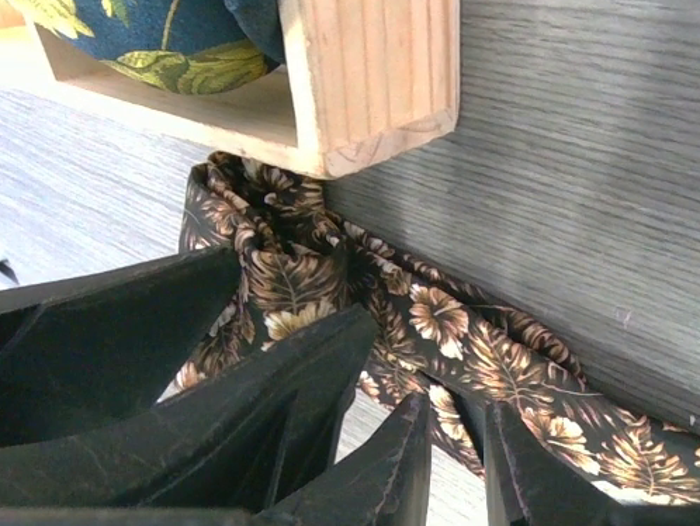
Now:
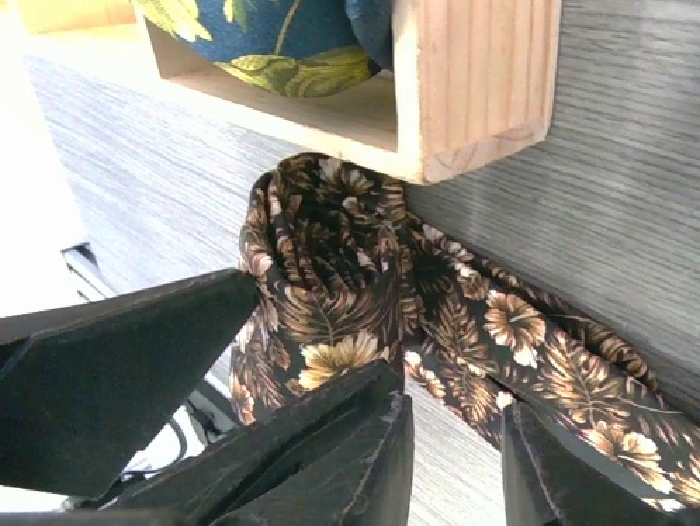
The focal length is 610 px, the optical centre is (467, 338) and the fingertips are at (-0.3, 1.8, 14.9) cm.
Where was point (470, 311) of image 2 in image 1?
[395, 307]
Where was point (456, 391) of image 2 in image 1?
[389, 388]
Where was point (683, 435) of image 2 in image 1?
[605, 416]
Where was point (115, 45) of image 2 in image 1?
[10, 48]
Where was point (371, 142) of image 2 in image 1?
[273, 138]
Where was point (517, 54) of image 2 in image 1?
[417, 45]
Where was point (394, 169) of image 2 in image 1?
[296, 164]
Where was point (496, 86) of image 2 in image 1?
[397, 77]
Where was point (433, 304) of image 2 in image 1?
[360, 302]
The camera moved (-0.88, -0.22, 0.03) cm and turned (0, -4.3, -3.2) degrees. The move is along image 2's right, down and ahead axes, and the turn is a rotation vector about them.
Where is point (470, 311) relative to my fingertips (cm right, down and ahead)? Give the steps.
Match in image 1: (395, 307)
Lens distortion: small
Corrected for the turn = (395, 307) rotated by (0, 4.3, 3.2) degrees = (443, 305)
Disparity in x = 443 - 470 = -27 px
Pixels from centre = 443 - 467 = -24 px
Depth = (focal length * move right - pixels from centre * move ahead) / disparity = (610 * (-0.88) - (-24) * 0.03) / (-27) = (-536.8 - (-0.72)) / (-27) = -536.08 / (-27) = 19.9 cm
Right of the camera = (x - centre x) * depth / focal length = (470 - 467) * 19.9 / 610 = 0.1 cm
Down from the camera = (y - centre y) * depth / focal length = (311 - 338) * 19.9 / 610 = -0.9 cm
From the fingertips = (right, down, depth) - fingertips = (0.1, -0.9, 19.9) - (-0.3, 1.8, 14.9) = (0.4, -2.7, 5.0) cm
Would closing now pinch that exact spot? no
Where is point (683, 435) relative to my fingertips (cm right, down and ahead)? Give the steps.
Match in image 1: (605, 416)
Lens distortion: small
Corrected for the turn = (605, 416) rotated by (0, 4.3, 3.2) degrees = (649, 427)
Disparity in x = 649 - 683 = -34 px
Pixels from centre = 649 - 467 = 182 px
Depth = (focal length * move right - pixels from centre * move ahead) / disparity = (610 * (-0.88) - 182 * 0.03) / (-34) = (-536.8 - 5.46) / (-34) = -542.26 / (-34) = 15.9 cm
Right of the camera = (x - centre x) * depth / focal length = (683 - 467) * 15.9 / 610 = 5.6 cm
Down from the camera = (y - centre y) * depth / focal length = (435 - 338) * 15.9 / 610 = 2.5 cm
From the fingertips = (right, down, depth) - fingertips = (5.6, 2.5, 15.9) - (-0.3, 1.8, 14.9) = (5.9, 0.7, 1.0) cm
Would closing now pinch that exact spot? no
